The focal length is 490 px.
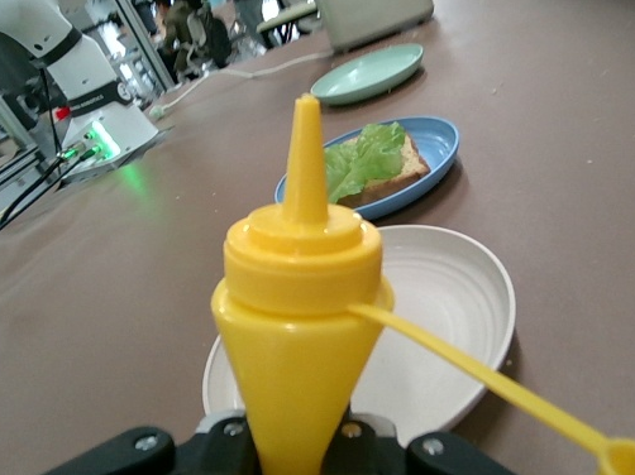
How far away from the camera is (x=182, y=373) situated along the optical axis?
36.9 centimetres

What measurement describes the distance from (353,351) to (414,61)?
726mm

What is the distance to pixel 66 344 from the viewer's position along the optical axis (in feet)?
1.552

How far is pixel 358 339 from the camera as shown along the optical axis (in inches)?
4.15

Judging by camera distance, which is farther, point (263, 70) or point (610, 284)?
point (263, 70)

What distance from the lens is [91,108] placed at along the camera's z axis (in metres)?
1.031

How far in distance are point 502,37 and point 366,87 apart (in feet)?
0.835

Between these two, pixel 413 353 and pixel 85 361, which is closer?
pixel 413 353

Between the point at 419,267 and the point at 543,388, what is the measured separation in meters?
0.123

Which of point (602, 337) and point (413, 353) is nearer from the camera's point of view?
point (602, 337)

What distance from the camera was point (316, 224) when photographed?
107 mm

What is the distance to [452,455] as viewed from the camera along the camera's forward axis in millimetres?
107

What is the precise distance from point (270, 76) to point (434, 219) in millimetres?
922

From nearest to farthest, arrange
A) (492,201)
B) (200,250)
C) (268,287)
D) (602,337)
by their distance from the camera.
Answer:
(268,287), (602,337), (492,201), (200,250)

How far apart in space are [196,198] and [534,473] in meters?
0.550

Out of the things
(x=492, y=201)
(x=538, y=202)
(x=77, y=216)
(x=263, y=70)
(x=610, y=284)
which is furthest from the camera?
(x=263, y=70)

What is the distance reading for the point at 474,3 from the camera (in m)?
1.069

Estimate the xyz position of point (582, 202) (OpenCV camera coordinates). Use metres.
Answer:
(0.196, -0.026, 0.350)

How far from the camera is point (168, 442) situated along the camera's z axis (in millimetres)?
115

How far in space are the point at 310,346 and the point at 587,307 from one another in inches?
9.08

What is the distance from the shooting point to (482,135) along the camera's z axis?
50.4 cm

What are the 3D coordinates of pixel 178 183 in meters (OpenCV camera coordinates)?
(-0.211, -0.083, 0.757)

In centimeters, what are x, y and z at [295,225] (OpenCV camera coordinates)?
(-0.5, -0.3, 10.6)
